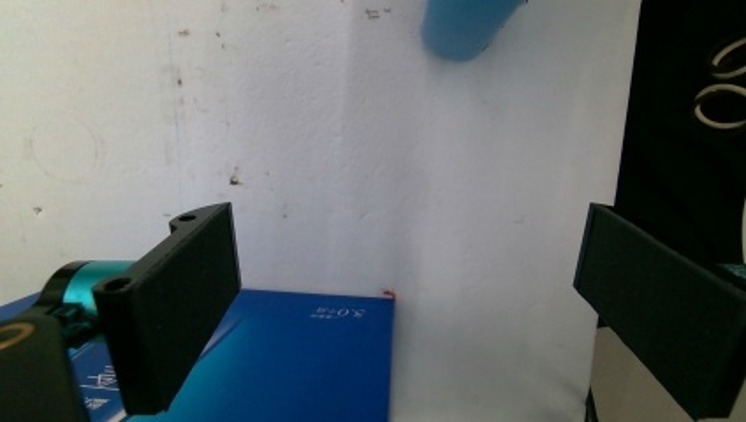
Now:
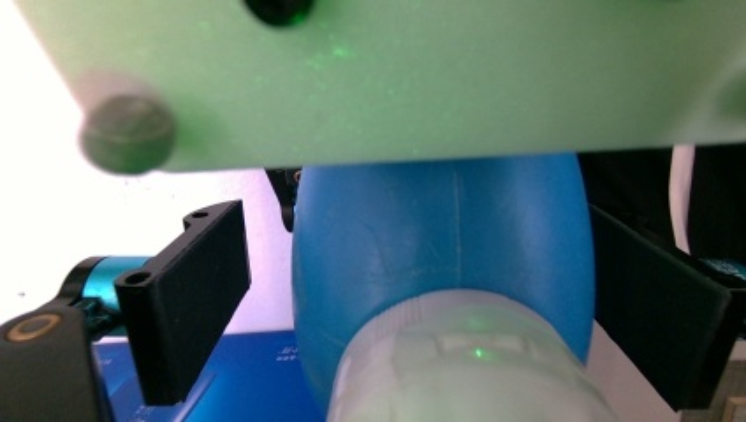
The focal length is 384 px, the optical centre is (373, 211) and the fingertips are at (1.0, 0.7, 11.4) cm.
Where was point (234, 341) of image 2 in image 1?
[257, 297]
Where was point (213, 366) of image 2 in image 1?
[235, 314]
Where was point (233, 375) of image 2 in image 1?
[256, 326]
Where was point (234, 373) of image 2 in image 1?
[258, 324]
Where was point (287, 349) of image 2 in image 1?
[322, 309]
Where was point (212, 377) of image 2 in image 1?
[233, 323]
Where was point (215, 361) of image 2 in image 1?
[236, 310]
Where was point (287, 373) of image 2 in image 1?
[322, 330]
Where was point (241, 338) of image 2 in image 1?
[265, 294]
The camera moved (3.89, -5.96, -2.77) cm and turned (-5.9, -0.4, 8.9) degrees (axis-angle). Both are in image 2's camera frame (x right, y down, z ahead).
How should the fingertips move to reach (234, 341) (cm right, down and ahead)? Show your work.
Same point in image 1: (257, 297)
Lens distortion: small
Without the rotation = (257, 297) rotated by (5.9, 0.4, -8.9) degrees = (274, 273)
Shift in y = 273 − 341 = -68 px
Pixels from centre = 273 − 211 = 62 px
Depth = (focal length × move down − pixels from centre × move ahead) ÷ shift = (384 × (-5.96) − 62 × (-2.77)) ÷ (-68) = (-2288.64 − (-171.74)) ÷ (-68) = -2116.9 ÷ (-68) = 31.1 cm
Right of the camera ≈ -11.4 cm
Down from the camera ≈ 10.7 cm
From the fingertips = (right, down, depth) − fingertips = (-11.4, 10.7, 31.1) − (1.0, 0.7, 11.4) = (-12.4, 10.0, 19.7) cm
Between the fingers? no
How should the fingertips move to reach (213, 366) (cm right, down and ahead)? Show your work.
Same point in image 1: (235, 314)
Lens distortion: small
Without the rotation = (235, 314) rotated by (5.9, 0.4, -8.9) degrees = (255, 292)
Shift in y = 292 − 366 = -74 px
Pixels from centre = 292 − 211 = 81 px
Depth = (focal length × move down − pixels from centre × move ahead) ÷ shift = (384 × (-5.96) − 81 × (-2.77)) ÷ (-74) = (-2288.64 − (-224.37)) ÷ (-74) = -2064.27 ÷ (-74) = 27.9 cm
Right of the camera ≈ -11.8 cm
Down from the camera ≈ 11.4 cm
From the fingertips = (right, down, depth) − fingertips = (-11.8, 11.4, 27.9) − (1.0, 0.7, 11.4) = (-12.8, 10.7, 16.5) cm
Between the fingers? no
